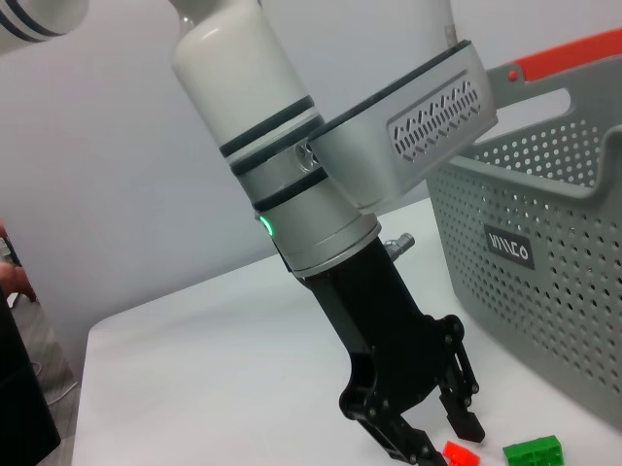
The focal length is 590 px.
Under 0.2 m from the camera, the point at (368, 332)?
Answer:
no
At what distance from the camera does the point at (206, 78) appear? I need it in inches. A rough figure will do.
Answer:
13 in
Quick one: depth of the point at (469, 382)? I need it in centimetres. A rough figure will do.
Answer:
38 cm
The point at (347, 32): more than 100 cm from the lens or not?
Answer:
no
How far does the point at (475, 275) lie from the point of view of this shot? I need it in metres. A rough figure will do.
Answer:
0.47 m
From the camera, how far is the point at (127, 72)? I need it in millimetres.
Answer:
771 mm
